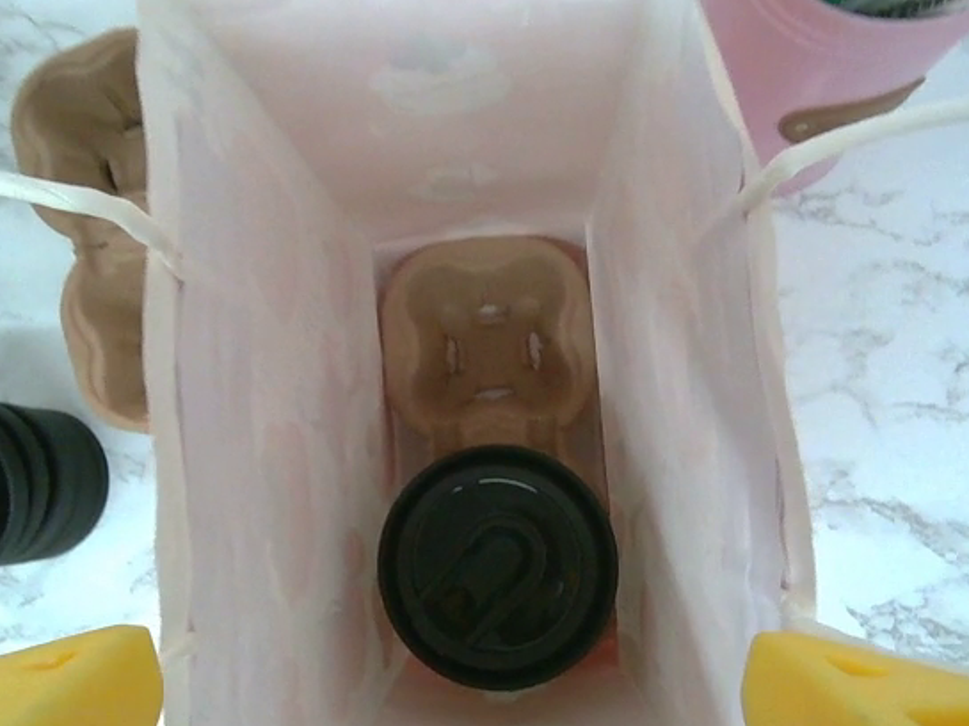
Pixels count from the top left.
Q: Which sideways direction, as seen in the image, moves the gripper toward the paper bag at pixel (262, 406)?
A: Left.
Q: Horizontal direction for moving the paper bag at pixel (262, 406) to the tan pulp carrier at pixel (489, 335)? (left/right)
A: Right.
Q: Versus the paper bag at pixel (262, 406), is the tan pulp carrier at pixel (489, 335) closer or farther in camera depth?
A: Farther.
